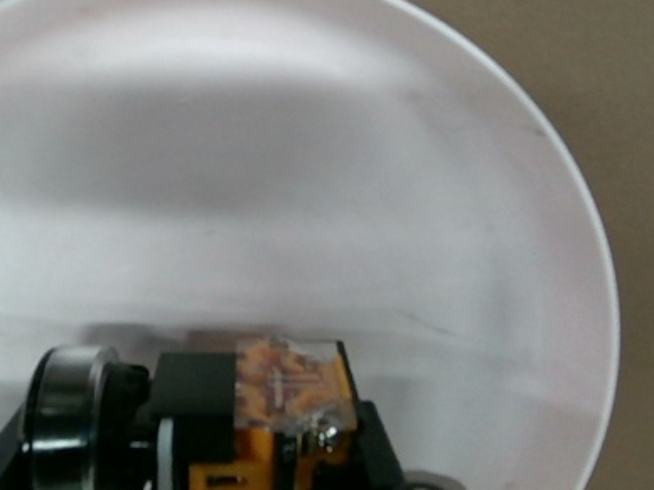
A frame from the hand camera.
<question>how far between pixel <356, 218> and pixel <144, 10>
Answer in cm.</question>
<answer>6.6</answer>
<question>how far between the orange switch at pixel <246, 433> and the pale round plate at pixel <211, 159>
Answer in cm.</question>
<answer>5.9</answer>
<question>how far between pixel <277, 66> and pixel <59, 44>
Answer in cm.</question>
<answer>4.7</answer>
